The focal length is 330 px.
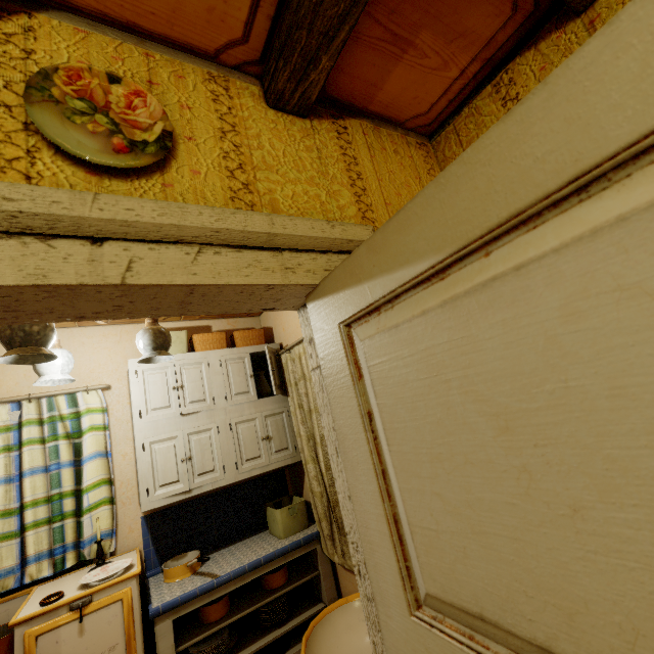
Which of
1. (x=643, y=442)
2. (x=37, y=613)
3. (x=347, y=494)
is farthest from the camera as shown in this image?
(x=37, y=613)

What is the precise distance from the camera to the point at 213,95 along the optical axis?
40.4 inches

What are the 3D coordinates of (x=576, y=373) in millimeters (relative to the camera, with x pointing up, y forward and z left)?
(-61, 429, -328)

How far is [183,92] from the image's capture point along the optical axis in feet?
3.20

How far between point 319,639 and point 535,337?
2342mm

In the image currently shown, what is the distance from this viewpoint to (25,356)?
1.53 meters

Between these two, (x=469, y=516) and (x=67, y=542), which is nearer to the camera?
(x=469, y=516)

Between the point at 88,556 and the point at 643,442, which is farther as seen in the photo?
the point at 88,556

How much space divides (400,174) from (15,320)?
1.37 m

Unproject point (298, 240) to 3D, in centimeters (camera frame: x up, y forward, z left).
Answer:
(25, 94, 8)

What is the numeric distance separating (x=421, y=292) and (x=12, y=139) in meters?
0.94

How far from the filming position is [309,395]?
2.62 meters

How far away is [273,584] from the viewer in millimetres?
2551

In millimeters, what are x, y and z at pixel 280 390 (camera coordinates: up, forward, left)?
(-587, 3008, 428)

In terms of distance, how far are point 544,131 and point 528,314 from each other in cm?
25

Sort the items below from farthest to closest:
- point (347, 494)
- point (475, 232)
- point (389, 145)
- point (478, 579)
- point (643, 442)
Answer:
point (389, 145), point (347, 494), point (478, 579), point (475, 232), point (643, 442)

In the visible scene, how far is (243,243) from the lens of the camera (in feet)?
2.85

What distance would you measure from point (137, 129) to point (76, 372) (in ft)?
8.76

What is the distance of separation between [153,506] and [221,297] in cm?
223

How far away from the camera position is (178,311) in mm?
912

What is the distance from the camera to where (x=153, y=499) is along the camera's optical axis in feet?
7.75

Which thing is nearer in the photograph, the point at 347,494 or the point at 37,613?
the point at 347,494

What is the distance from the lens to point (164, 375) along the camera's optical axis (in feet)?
8.68
